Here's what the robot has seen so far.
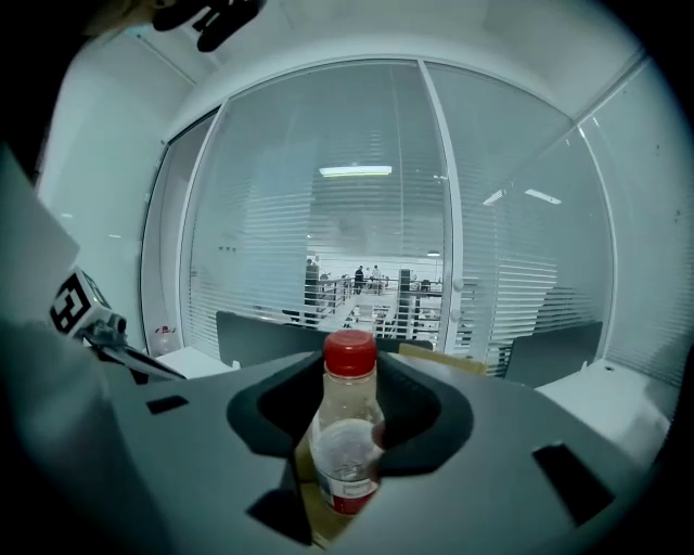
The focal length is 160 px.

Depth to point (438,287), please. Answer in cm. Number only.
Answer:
49.9
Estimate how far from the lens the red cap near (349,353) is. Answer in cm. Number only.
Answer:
9.5
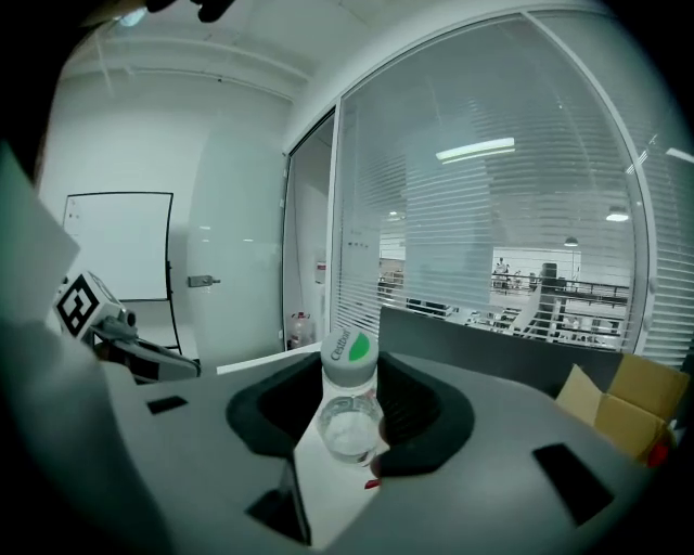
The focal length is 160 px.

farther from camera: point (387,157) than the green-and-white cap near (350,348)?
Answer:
yep
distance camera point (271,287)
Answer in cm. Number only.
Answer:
156.0
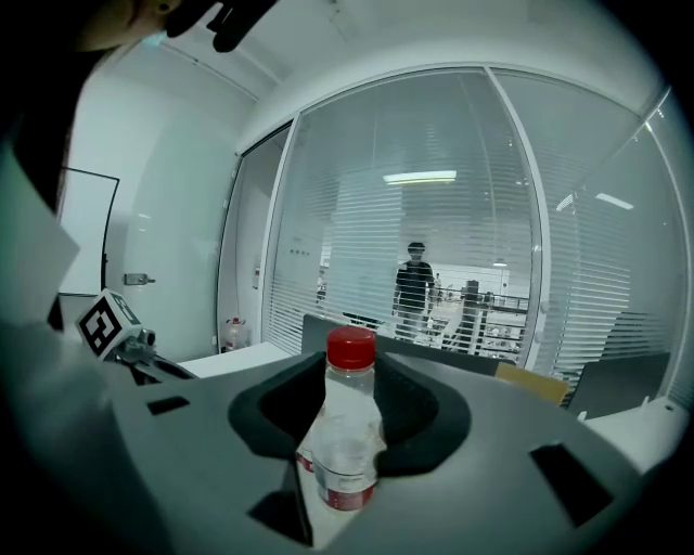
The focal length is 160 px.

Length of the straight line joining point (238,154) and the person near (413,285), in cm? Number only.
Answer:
214.2
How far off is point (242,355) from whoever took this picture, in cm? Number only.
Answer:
66.4
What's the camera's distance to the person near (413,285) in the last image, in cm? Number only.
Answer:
57.4
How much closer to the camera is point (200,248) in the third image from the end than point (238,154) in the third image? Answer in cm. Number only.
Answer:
70.0
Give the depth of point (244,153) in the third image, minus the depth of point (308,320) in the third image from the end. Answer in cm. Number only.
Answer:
80.3
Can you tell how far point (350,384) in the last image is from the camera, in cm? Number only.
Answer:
9.7
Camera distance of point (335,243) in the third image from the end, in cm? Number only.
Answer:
56.4
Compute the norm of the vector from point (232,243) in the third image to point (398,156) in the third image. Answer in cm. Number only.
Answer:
194.4
